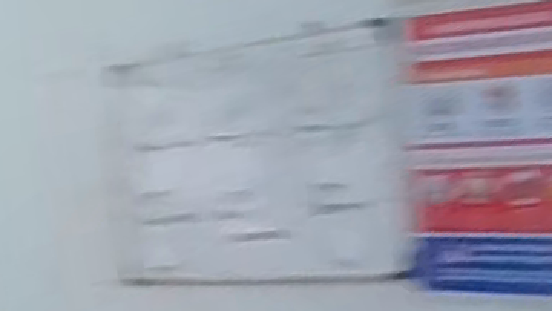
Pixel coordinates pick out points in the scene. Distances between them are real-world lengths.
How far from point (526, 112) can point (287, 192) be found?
429mm

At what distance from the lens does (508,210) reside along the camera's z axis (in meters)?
1.350

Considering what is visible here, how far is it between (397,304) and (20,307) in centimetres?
76.8

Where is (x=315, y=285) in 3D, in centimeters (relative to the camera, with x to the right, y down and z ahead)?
(6.1, 20.3, 154.7)

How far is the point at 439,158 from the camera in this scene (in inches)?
55.16

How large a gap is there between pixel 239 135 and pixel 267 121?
5.9 cm

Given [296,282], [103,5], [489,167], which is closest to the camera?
[489,167]

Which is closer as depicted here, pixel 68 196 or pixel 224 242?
pixel 224 242

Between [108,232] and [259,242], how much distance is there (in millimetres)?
326

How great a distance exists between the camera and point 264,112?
159.0cm

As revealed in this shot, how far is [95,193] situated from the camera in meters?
1.788

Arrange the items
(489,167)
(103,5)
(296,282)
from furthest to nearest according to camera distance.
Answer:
(103,5) → (296,282) → (489,167)

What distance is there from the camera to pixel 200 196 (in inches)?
65.75

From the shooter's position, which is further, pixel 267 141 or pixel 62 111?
pixel 62 111

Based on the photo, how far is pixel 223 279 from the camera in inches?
65.02

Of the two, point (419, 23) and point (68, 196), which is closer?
point (419, 23)

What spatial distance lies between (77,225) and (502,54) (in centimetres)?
86.6

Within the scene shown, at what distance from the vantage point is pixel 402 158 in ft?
4.746

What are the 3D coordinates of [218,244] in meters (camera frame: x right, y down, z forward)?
(-0.095, 0.147, 1.653)

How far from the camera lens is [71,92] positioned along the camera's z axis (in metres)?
1.798

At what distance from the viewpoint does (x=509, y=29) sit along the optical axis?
1.321 meters

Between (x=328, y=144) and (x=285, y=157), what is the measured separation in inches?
3.28

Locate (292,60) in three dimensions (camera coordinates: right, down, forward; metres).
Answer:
(0.025, -0.150, 1.550)
